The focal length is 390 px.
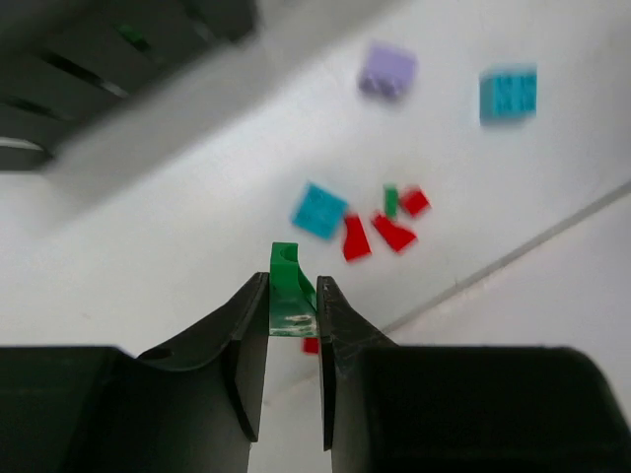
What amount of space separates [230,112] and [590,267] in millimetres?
300

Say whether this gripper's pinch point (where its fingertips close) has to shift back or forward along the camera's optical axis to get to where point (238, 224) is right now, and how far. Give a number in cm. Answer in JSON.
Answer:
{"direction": "forward", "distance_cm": 13.7}

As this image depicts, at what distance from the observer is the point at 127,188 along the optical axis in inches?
10.95

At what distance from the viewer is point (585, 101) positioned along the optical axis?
0.28m

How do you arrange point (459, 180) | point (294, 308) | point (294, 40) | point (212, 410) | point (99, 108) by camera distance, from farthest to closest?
point (459, 180)
point (294, 40)
point (99, 108)
point (294, 308)
point (212, 410)

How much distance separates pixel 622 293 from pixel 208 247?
32.9 centimetres

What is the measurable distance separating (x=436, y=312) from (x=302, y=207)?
13.6cm

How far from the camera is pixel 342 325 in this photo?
9.3cm

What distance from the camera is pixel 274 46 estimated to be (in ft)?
0.88

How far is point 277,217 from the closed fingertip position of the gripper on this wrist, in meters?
0.14

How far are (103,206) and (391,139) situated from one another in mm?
216

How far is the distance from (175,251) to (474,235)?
0.744ft

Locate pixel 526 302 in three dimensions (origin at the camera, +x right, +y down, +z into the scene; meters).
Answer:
(0.173, 0.049, 0.304)

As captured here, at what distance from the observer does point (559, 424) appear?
0.098 ft

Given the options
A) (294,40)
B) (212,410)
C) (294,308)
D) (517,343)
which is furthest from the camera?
(517,343)

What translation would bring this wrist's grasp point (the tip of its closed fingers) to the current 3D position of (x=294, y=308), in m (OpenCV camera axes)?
(0.000, 0.011, 0.009)

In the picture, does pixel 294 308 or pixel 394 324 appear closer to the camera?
pixel 294 308

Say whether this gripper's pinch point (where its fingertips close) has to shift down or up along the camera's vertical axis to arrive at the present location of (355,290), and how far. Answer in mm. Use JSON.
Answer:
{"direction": "down", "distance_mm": 22}

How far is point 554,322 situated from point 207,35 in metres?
0.33

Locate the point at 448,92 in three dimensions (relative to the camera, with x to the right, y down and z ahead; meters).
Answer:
(0.101, -0.107, 0.277)

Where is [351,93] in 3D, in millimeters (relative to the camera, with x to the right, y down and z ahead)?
(31, -105, 274)

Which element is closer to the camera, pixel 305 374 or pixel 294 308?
pixel 294 308

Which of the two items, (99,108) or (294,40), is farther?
(294,40)

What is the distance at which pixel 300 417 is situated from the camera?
1.023 feet

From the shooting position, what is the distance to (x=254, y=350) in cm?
11.3

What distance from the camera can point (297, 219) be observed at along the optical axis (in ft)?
0.88

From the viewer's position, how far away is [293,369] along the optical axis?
30.8 centimetres
